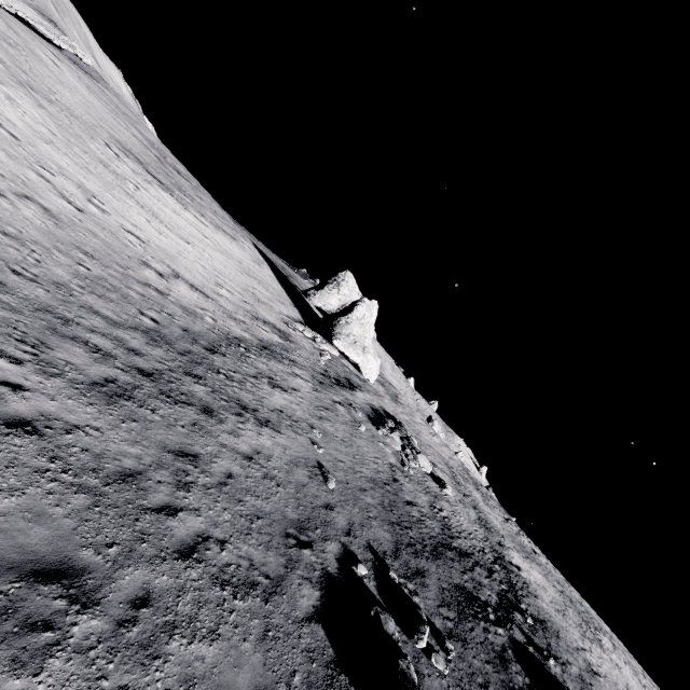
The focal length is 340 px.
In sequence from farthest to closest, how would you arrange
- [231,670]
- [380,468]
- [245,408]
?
[380,468], [245,408], [231,670]

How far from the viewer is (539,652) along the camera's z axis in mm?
13672

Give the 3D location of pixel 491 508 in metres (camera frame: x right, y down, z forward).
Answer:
(13.13, 14.68, 31.02)

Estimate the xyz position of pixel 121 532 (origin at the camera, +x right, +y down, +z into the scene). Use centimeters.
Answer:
(-419, 351, 646)

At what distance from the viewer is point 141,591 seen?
5879 mm

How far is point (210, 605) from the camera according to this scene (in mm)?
6539

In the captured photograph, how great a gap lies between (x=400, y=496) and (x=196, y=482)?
10.9 m

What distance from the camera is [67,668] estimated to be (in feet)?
14.7

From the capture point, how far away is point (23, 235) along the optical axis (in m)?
11.4

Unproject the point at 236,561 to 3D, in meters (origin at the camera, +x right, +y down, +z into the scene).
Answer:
(-2.44, 4.87, 7.78)

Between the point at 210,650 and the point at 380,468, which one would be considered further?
the point at 380,468

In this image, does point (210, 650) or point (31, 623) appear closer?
point (31, 623)

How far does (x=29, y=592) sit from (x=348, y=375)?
23.1 metres

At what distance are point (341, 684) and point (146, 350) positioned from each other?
1057cm

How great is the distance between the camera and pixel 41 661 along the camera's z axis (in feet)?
14.3

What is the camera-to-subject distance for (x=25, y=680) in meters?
4.14

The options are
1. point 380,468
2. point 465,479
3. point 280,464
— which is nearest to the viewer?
point 280,464

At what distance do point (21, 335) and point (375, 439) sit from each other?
16.6 meters

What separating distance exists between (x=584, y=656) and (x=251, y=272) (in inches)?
1254

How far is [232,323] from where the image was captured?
18922 mm

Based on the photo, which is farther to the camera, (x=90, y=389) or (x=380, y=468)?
(x=380, y=468)

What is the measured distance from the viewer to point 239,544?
323 inches

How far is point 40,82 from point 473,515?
1472 inches
